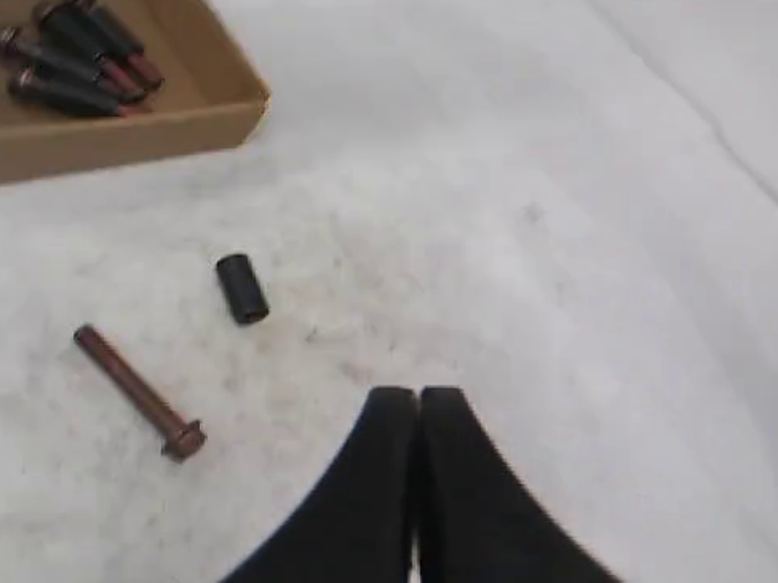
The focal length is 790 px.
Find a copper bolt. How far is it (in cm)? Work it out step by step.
Position in the image: (184, 436)
Edge pixels: (77, 344), (196, 450)
Span in the image = √((196 − 77)² + (450 − 344)²) = 159 px
Physical span ≈ 7.0 cm
Distance from the camera = focal length × physical span ÷ span in the image = 790 × 7.0 ÷ 159 = 34.8 cm
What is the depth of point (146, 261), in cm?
38.6
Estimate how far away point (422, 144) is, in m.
0.555
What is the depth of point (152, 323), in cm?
36.8
